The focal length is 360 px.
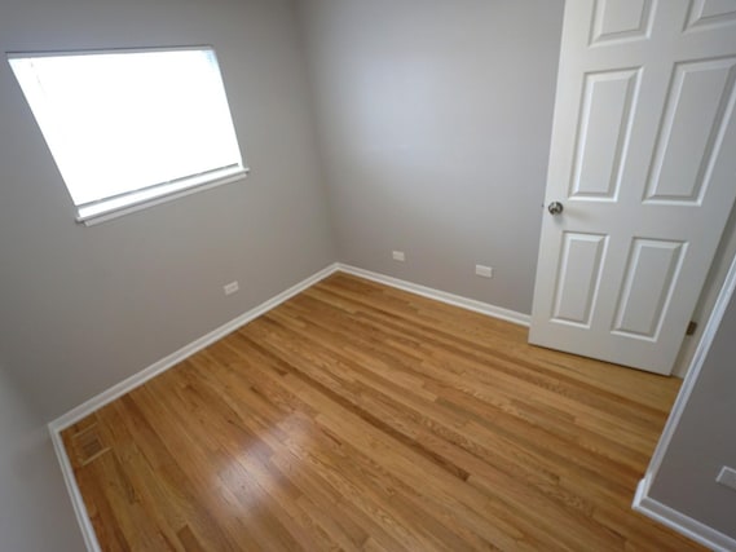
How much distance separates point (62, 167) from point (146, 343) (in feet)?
4.01

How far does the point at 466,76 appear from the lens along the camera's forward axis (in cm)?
224

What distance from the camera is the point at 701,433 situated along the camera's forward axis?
4.29ft

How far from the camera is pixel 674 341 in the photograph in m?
2.01

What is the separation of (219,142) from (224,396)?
1.84 metres

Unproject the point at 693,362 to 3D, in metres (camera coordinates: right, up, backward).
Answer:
(1.11, -0.30, -1.28)

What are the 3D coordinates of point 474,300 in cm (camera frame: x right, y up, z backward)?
(83, -20, -287)

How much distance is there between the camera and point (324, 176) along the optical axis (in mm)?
3390

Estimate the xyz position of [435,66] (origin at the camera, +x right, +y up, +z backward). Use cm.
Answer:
(43, 135, -233)

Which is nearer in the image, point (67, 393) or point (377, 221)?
point (67, 393)

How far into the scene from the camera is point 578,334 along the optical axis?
2.27 meters

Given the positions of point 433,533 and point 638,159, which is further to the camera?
point 638,159

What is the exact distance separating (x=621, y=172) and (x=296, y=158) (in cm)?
235

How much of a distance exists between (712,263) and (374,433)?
186 centimetres

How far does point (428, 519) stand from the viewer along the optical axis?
153cm

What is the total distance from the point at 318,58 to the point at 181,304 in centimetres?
223

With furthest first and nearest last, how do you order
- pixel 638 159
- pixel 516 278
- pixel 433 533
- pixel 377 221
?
1. pixel 377 221
2. pixel 516 278
3. pixel 638 159
4. pixel 433 533

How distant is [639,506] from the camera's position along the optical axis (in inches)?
59.7

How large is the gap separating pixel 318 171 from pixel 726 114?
2.67 meters

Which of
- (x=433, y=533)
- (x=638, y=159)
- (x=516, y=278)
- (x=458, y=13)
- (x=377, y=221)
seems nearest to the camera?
(x=433, y=533)

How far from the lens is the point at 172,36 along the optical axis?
2199 millimetres

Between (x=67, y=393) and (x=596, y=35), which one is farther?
(x=67, y=393)

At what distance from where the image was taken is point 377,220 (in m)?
3.20
